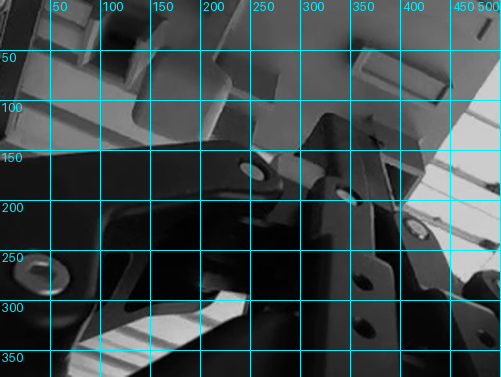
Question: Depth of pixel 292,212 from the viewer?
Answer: about 4.8 in

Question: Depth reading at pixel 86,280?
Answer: about 3.1 in

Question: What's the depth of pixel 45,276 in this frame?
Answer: about 3.0 in

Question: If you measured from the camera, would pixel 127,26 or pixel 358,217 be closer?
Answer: pixel 358,217

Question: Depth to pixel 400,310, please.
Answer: about 4.4 in

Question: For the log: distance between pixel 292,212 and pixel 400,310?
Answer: about 1.1 in

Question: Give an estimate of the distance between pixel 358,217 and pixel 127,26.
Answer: about 10.1 in

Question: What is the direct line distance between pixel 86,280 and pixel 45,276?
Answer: about 0.2 in

